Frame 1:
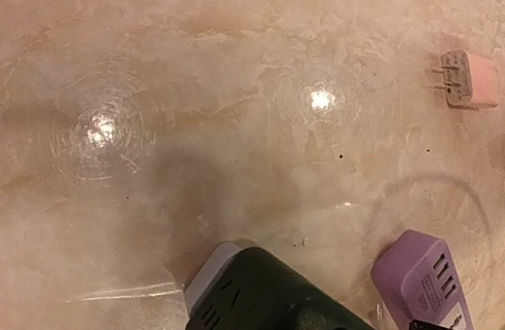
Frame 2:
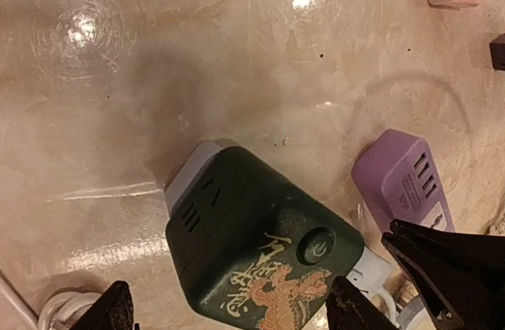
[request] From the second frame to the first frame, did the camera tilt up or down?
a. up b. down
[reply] a.
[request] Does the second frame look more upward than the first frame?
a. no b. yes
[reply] a.
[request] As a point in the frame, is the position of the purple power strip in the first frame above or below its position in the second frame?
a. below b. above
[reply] a.
